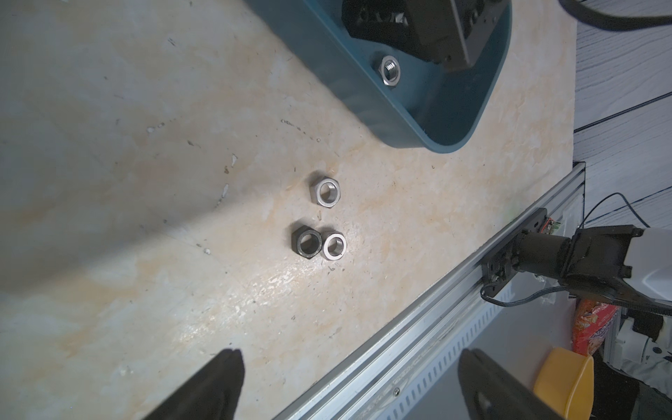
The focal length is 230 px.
Operator: From the tips of the fingers, how far forward along the approach axis is the small silver nut located at 325,190? Use a full sentence.
Robot: Measured along the approach axis, the fingertips are short of the small silver nut located at 325,190 by 13.8 centimetres.
Operator: In order to align with the small silver nut located at 325,190, should the arm translate left or right? Use a full sentence.
Robot: Compared with the jaws, the small silver nut located at 325,190 is off to the left.
Operator: I'm aiming for the small black nut located at 306,247: left or right from here? Use a full sentence.
Robot: Measured against the claw, the small black nut located at 306,247 lies left.
Operator: If we only count the gripper's forward direction, how far is the small black nut located at 306,247 from the fingertips? Use a full sentence.
Robot: The along-axis distance from the fingertips to the small black nut located at 306,247 works out to 11.2 centimetres.
